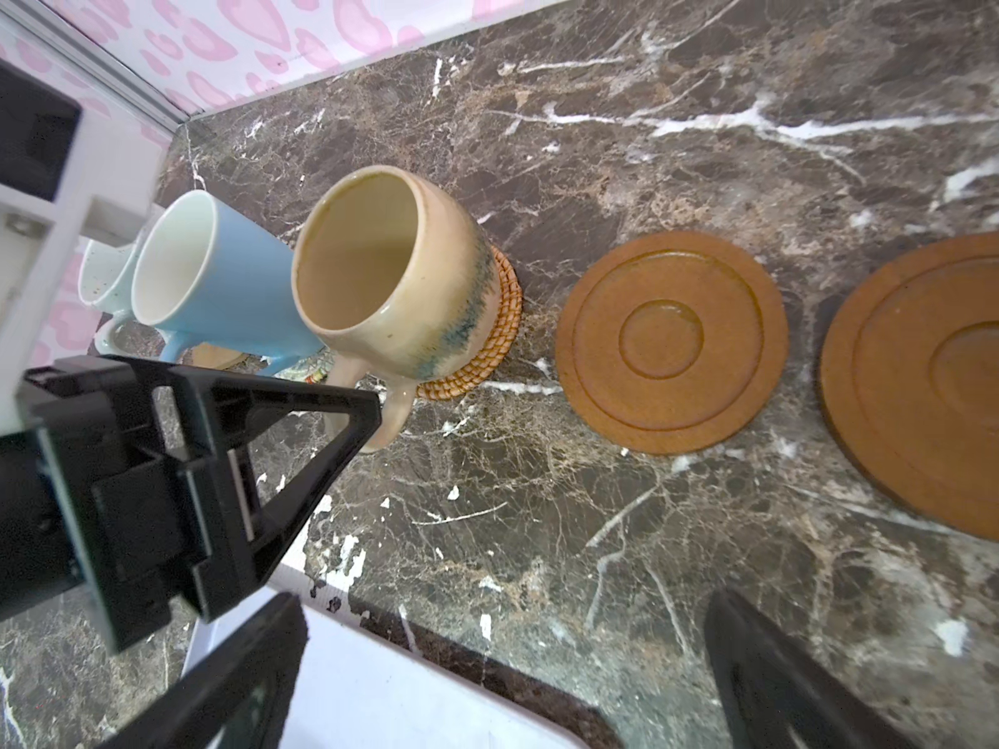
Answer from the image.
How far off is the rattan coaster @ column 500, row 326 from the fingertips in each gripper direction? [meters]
0.002 meters to the right; 0.001 meters up; 0.166 meters forward
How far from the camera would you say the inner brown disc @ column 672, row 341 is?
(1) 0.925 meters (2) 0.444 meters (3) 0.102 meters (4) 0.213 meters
4
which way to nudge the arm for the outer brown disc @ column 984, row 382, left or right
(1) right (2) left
1
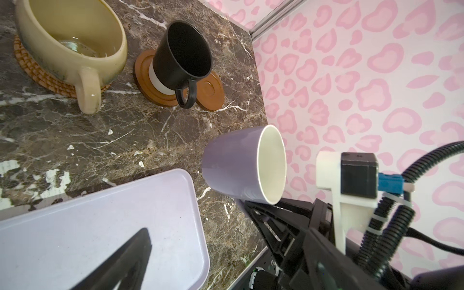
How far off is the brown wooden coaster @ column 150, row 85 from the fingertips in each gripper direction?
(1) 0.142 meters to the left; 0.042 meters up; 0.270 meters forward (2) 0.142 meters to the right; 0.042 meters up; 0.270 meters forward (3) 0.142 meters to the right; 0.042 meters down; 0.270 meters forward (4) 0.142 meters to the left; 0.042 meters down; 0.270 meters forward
1
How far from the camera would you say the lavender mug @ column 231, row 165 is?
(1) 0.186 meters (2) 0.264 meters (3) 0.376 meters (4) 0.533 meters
1
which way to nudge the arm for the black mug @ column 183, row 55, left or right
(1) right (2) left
2
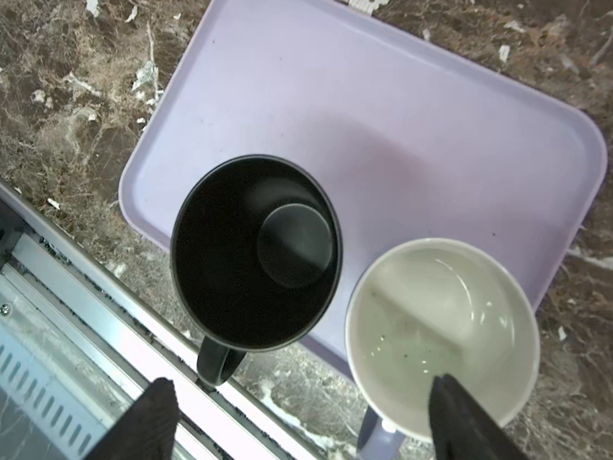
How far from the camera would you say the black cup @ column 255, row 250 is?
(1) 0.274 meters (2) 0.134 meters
1
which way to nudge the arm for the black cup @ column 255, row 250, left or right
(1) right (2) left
2
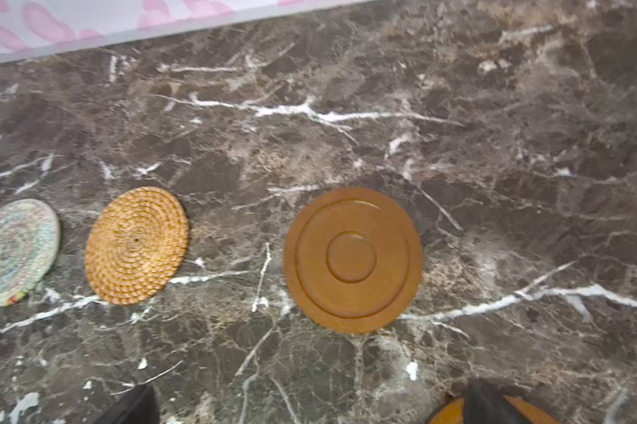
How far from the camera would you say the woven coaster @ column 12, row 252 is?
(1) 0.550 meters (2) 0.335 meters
2
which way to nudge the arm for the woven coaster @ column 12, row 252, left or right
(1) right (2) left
2
